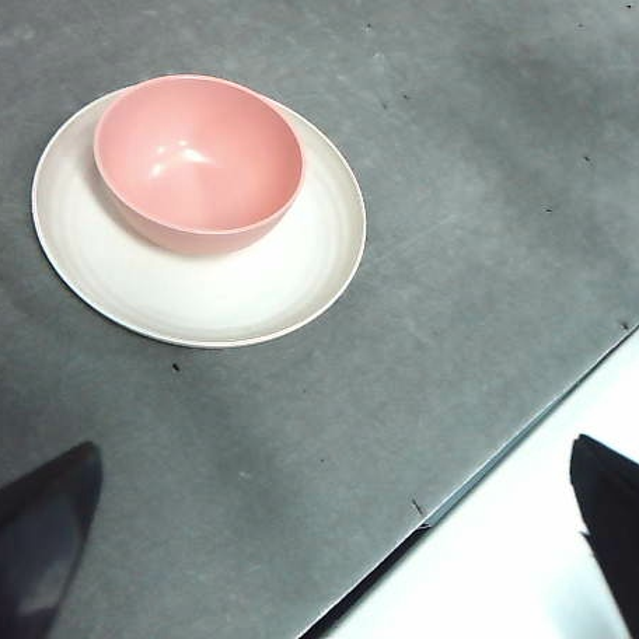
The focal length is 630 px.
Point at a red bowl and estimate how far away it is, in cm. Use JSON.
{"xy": [198, 160], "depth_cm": 42.9}
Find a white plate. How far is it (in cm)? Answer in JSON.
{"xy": [259, 296], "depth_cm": 39.6}
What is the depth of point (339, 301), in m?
0.41
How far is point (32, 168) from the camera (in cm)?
40.2
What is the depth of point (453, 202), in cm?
48.1
